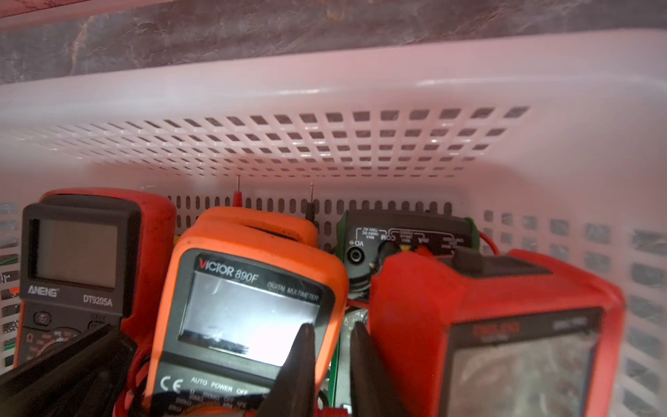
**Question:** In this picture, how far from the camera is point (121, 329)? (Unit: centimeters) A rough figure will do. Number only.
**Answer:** 13

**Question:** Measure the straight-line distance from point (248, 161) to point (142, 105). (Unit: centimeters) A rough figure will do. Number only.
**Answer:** 6

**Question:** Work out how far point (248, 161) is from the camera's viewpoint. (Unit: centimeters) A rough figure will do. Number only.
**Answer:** 15

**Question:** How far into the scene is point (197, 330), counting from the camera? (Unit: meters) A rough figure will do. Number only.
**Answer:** 0.10

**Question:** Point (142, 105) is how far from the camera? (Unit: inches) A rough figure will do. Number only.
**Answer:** 4

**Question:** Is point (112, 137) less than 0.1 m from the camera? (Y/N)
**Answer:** N

